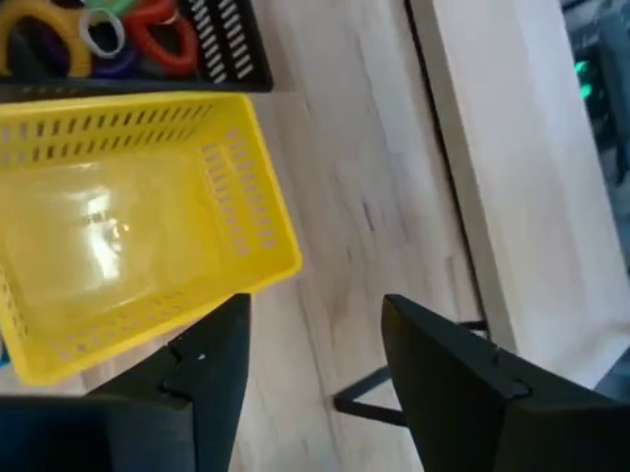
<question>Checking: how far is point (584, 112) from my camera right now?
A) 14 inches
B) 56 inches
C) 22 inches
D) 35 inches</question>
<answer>A)</answer>
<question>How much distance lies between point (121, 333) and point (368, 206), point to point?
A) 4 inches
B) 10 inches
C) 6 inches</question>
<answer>B)</answer>
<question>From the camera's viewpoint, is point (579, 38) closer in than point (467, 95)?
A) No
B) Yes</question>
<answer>A)</answer>
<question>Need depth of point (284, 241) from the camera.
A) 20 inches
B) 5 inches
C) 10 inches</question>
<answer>C)</answer>
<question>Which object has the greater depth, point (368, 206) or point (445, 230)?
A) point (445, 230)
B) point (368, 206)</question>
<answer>A)</answer>
